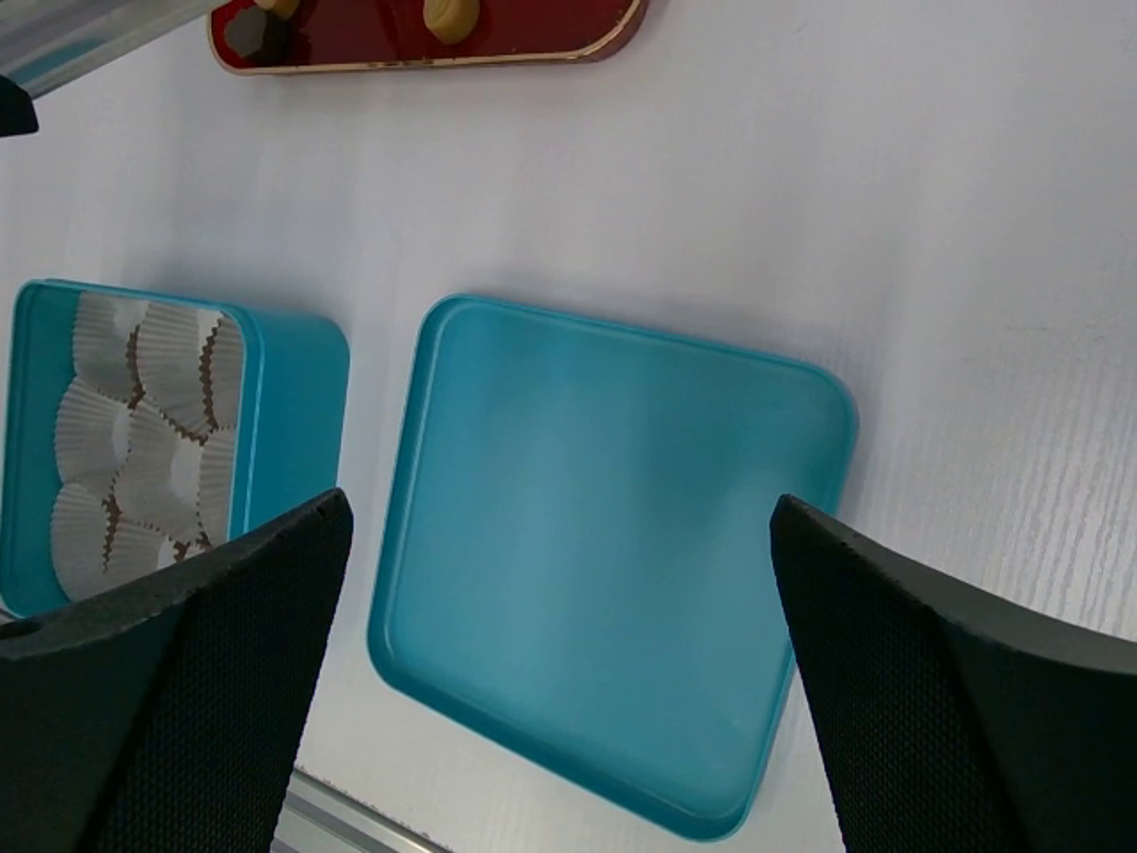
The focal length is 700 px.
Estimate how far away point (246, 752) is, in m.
0.10
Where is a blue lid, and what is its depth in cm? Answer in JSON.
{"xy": [578, 605], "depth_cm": 29.1}
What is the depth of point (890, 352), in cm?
23.7
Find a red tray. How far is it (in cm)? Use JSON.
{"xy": [338, 34], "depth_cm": 33.5}
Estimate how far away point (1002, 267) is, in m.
0.22
